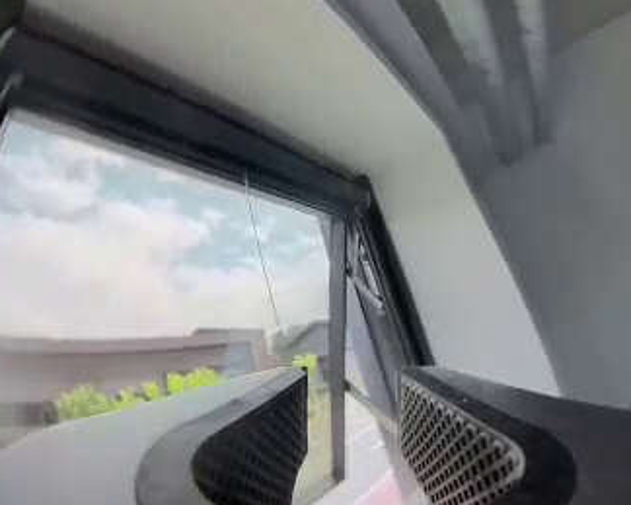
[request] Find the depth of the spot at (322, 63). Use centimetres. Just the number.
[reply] 42.4
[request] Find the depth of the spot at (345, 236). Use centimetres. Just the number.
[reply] 79.6
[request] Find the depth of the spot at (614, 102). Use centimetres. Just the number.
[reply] 95.8
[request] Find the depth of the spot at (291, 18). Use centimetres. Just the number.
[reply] 34.2
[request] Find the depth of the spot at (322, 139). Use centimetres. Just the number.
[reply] 61.2
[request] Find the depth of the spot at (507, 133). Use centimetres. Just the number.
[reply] 106.2
